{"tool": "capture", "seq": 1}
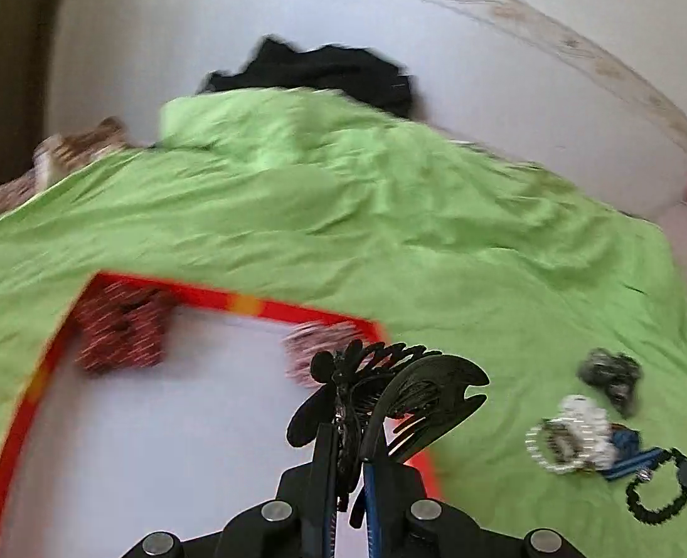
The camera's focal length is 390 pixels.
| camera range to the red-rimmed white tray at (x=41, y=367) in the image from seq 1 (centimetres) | 19.3 |
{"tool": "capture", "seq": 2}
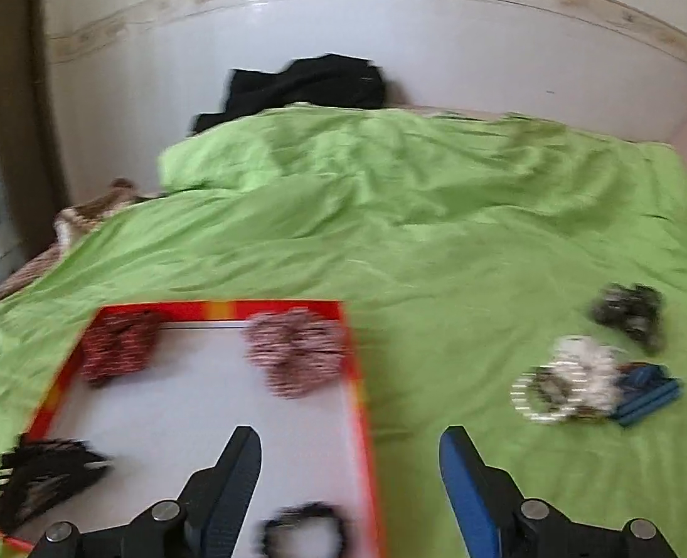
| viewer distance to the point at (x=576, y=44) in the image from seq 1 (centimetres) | 70.0 |
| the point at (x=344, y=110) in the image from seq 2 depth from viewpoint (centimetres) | 68.6 |
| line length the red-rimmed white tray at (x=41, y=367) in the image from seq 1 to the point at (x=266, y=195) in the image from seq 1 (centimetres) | 37.3 |
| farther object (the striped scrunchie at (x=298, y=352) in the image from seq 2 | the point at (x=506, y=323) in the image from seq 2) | point at (x=506, y=323) in the image from seq 2 |
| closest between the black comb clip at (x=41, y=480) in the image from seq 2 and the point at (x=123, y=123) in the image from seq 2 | black comb clip at (x=41, y=480) in the image from seq 2 |
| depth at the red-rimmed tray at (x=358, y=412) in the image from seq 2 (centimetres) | 26.9 |
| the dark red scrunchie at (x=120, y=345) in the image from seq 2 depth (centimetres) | 30.5 |
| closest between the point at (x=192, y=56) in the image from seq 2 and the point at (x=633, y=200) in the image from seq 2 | point at (x=633, y=200) in the image from seq 2 |
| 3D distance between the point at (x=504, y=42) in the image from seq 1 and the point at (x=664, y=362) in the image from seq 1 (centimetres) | 76.8 |
